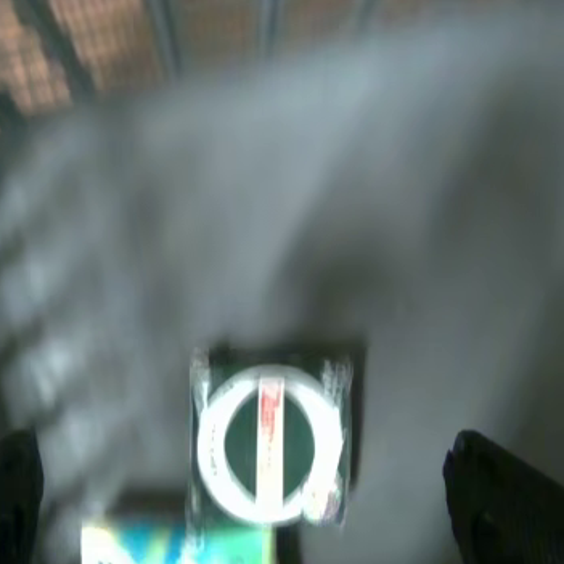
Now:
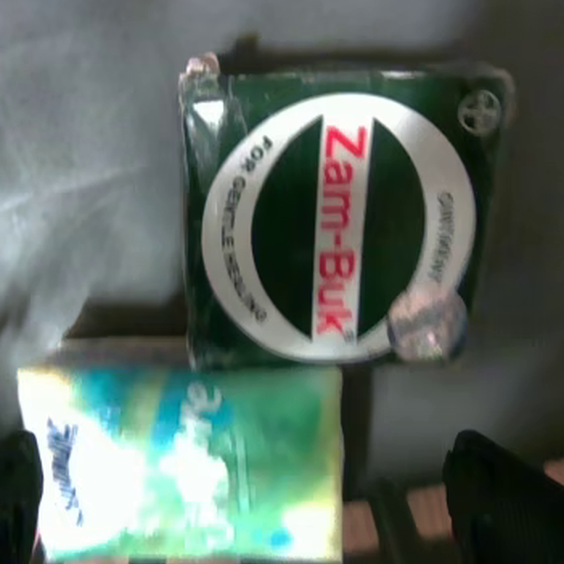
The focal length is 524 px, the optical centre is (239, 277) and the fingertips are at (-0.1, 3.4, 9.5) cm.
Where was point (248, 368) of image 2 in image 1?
[218, 525]
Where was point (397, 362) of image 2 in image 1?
[308, 525]
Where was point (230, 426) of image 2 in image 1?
[210, 561]
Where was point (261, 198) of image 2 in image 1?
[229, 424]
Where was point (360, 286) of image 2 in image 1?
[283, 477]
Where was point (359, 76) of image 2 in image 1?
[276, 355]
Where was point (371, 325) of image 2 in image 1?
[290, 500]
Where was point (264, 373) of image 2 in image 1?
[228, 527]
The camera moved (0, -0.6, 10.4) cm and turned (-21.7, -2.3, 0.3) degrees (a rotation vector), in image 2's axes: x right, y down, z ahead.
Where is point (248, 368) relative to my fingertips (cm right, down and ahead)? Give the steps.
Match in image 1: (218, 525)
Lens distortion: small
Without the rotation = (218, 525) rotated by (21.7, 2.3, -0.3) degrees = (241, 310)
Shift in y = 310 − 368 = -58 px
Pixels from centre = 310 − 277 = 33 px
Depth = (focal length × move down − pixels from centre × move ahead) ÷ shift = (524 × (-0.6) − 33 × 10.4) ÷ (-58) = (-314.4 − 343.2) ÷ (-58) = -657.6 ÷ (-58) = 11.3 cm
Right of the camera = (x − centre x) × depth ÷ focal length = (248 − 239) × 11.3 ÷ 524 = 0.2 cm
Down from the camera = (y − centre y) × depth ÷ focal length = (368 − 277) × 11.3 ÷ 524 = 2.0 cm
From the fingertips = (right, down, depth) − fingertips = (0.2, 2.0, 11.3) − (-0.1, 3.4, 9.5) = (0.3, -1.4, 1.8) cm
Between the fingers? no
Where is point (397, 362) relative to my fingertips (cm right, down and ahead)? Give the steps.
Match in image 1: (308, 525)
Lens distortion: small
Without the rotation = (308, 525) rotated by (21.7, 2.3, -0.3) degrees = (323, 311)
Shift in x = 323 − 397 = -74 px
Pixels from centre = 323 − 239 = 84 px
Depth = (focal length × move right − pixels from centre × move ahead) ÷ shift = (524 × 0 − 84 × 10.4) ÷ (-74) = (0 − 873.6) ÷ (-74) = -873.6 ÷ (-74) = 11.8 cm
Right of the camera = (x − centre x) × depth ÷ focal length = (397 − 239) × 11.8 ÷ 524 = 3.6 cm
Down from the camera = (y − centre y) × depth ÷ focal length = (362 − 277) × 11.8 ÷ 524 = 1.9 cm
From the fingertips = (right, down, depth) − fingertips = (3.6, 1.9, 11.8) − (-0.1, 3.4, 9.5) = (3.7, -1.5, 2.3) cm
Between the fingers? no
